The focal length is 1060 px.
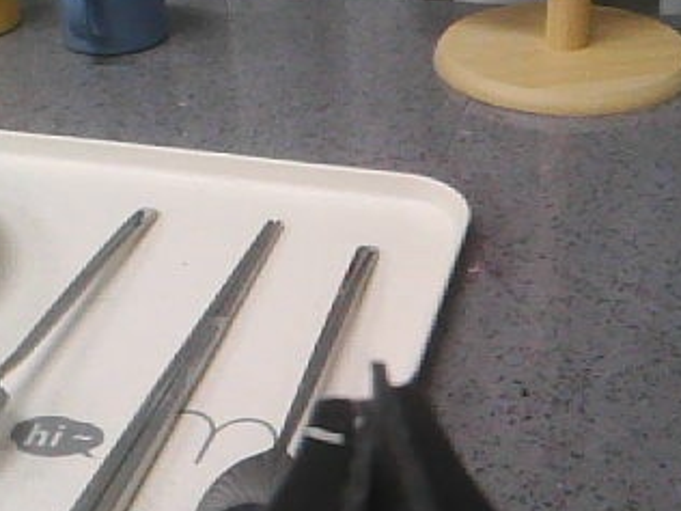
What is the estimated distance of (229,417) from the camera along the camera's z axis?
36.7 centimetres

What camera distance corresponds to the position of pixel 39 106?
59.1 cm

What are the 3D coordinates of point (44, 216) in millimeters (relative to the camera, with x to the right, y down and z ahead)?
(-133, -18, 481)

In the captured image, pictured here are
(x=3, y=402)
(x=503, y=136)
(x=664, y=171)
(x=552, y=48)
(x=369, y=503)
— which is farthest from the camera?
(x=552, y=48)

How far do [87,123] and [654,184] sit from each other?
11.64 inches

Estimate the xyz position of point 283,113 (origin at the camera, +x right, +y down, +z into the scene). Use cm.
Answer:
(-3.1, -7.8, 57.5)

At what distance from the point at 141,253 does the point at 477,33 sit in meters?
0.28

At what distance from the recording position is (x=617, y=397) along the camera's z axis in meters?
0.37

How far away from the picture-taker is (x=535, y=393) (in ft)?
1.23

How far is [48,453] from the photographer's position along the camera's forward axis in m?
0.35

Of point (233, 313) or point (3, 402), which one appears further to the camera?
point (233, 313)

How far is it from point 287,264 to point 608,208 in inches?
5.92

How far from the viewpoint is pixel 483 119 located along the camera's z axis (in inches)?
22.14

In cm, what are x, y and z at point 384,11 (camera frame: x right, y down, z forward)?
(3.0, -16.4, 70.6)

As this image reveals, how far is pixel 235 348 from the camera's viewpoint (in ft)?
1.31

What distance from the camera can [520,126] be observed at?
1.816ft

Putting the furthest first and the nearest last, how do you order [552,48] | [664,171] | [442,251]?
[552,48], [664,171], [442,251]

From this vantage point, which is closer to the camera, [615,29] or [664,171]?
[664,171]

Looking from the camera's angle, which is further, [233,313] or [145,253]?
[145,253]

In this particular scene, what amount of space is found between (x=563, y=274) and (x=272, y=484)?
0.561ft

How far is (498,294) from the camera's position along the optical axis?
425 millimetres

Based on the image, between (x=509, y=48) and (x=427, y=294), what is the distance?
246 millimetres

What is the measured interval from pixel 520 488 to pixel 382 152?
0.24 m
